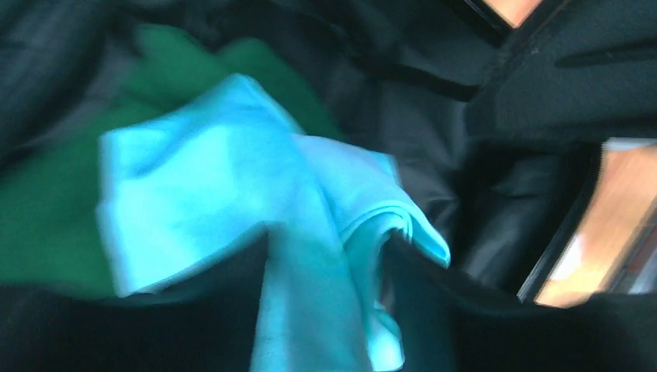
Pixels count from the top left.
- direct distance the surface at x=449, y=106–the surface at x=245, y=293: 27 centimetres
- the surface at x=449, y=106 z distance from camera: 31 centimetres
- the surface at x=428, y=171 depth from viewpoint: 30 centimetres
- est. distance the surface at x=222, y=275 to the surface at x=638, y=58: 12 centimetres
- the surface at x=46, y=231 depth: 23 centimetres
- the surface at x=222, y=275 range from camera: 9 centimetres
